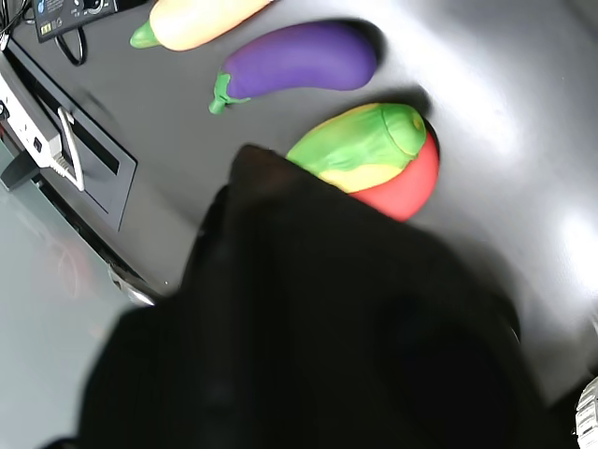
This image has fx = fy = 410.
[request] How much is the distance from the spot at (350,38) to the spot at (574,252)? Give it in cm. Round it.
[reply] 23 centimeters or so.
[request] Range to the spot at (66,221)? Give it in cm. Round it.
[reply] That's 57 centimeters.
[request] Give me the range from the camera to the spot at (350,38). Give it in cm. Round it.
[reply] Approximately 22 centimeters.
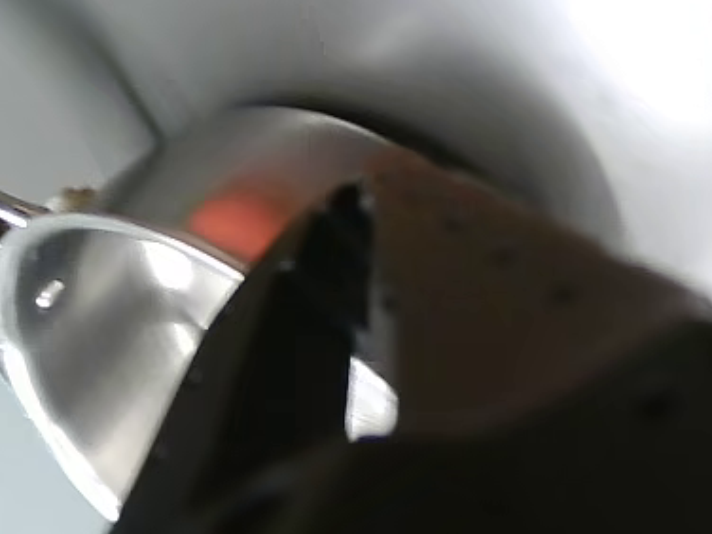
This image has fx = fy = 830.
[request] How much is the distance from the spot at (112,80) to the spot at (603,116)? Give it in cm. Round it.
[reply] 21 centimeters or so.
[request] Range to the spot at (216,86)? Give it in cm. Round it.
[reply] That's 31 centimeters.
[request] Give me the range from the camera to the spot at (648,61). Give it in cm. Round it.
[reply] Approximately 22 centimeters.
